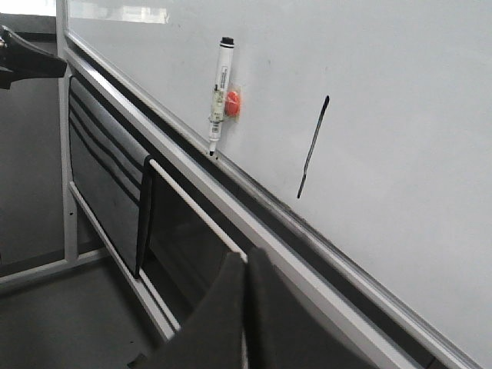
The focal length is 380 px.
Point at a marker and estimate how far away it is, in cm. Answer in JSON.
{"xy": [226, 49], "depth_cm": 39.7}
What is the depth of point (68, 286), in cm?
128.3
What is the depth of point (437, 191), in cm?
27.0
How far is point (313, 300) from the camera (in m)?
0.385
